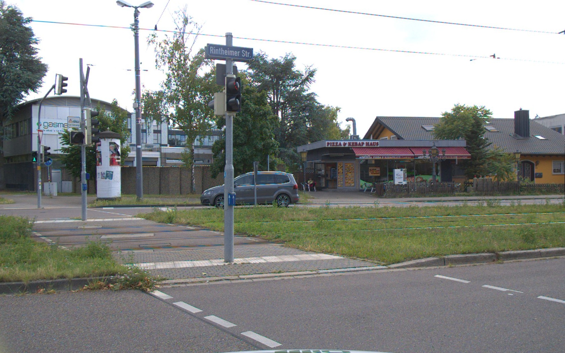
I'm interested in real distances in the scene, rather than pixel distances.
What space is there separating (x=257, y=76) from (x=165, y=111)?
3415 centimetres

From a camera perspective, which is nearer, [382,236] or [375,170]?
[382,236]

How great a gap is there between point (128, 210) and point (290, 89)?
160 feet

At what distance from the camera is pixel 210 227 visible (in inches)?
551

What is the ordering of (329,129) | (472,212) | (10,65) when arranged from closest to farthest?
(472,212), (10,65), (329,129)

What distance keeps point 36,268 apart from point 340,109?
73525 mm

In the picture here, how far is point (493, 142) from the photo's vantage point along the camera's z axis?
4554 centimetres

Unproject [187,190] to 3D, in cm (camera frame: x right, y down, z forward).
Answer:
(-848, 137, 4037)

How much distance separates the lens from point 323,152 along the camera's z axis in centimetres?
3985

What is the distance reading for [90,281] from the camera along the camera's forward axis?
6100 mm

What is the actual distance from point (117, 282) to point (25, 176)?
171 ft

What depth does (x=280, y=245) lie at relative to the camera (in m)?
9.92

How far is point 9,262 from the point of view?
7666 mm

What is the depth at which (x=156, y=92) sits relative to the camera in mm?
34429

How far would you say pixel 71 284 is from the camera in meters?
6.12

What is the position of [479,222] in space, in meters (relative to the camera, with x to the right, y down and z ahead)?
(5.63, 1.35, 13.88)

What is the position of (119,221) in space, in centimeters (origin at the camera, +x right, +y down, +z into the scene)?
(-547, 151, 1554)

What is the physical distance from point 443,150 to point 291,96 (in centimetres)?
3088

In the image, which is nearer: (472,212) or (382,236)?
(382,236)

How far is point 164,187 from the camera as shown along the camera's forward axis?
41.0m

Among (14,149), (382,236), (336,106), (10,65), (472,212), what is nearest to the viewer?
(382,236)

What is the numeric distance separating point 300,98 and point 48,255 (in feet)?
183

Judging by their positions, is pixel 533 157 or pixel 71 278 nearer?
pixel 71 278
